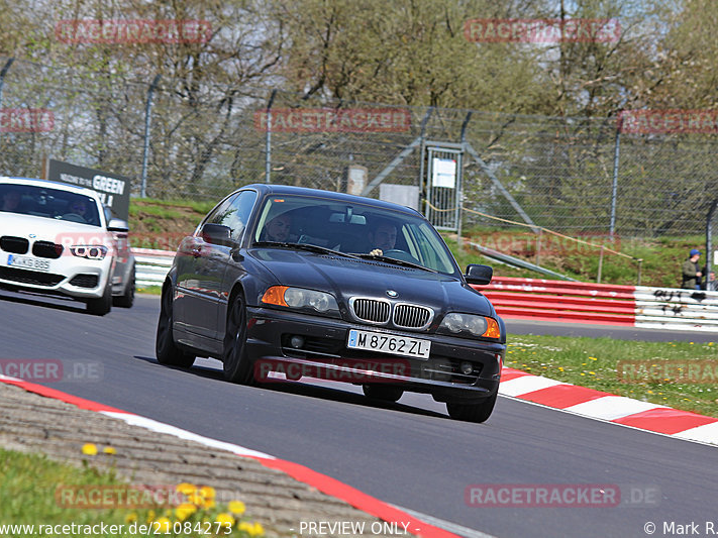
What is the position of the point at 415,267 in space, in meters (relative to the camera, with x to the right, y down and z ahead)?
(0.42, -0.01, 8.85)

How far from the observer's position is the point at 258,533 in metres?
3.70

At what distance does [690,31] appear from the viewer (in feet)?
120

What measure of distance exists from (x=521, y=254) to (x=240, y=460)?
27519 mm

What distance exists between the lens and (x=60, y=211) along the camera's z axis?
49.5 feet

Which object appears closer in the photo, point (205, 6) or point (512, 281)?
point (512, 281)

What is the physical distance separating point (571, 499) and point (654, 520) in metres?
0.43

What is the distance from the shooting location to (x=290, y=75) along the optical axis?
119 ft

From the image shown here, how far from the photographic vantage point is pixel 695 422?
32.8 feet

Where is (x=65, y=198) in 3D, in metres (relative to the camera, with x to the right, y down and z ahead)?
(-3.77, -0.91, 15.27)

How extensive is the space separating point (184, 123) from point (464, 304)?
20744 mm

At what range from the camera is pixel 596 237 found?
30.9m

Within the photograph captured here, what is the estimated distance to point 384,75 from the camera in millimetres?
35003

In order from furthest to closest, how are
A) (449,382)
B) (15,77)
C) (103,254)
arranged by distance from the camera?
(15,77)
(103,254)
(449,382)

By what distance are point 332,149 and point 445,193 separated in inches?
139

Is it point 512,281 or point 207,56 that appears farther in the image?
point 207,56

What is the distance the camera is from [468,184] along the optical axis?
102 ft

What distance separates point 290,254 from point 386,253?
84cm

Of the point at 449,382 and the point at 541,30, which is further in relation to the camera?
the point at 541,30

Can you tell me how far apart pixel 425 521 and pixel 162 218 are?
82.1ft

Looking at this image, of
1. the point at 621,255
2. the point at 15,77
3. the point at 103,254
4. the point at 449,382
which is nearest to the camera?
the point at 449,382

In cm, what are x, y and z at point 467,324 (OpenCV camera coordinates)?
(73, 37, 802)

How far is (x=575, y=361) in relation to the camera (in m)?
14.4
